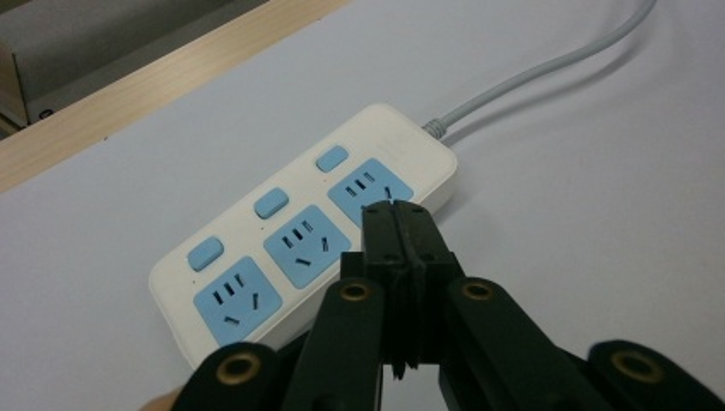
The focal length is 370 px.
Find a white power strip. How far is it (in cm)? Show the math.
Pixel: (240, 283)
Edges: (175, 336), (438, 142)
Apparent span = √((438 - 175)² + (336 - 142)²) = 327 px
Physical span ≈ 16.6 cm
Depth = focal length · physical span / apparent span = 370 · 16.6 / 327 = 18.8 cm
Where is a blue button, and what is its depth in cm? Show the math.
Pixel: (207, 252)
Edges: (189, 265), (219, 242)
Apparent span = √((219 - 189)² + (265 - 242)²) = 38 px
Physical span ≈ 1.8 cm
Depth = focal length · physical span / apparent span = 370 · 1.8 / 38 = 17.5 cm
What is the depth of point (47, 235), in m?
0.250
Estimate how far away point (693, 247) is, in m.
0.194
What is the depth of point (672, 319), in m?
0.179
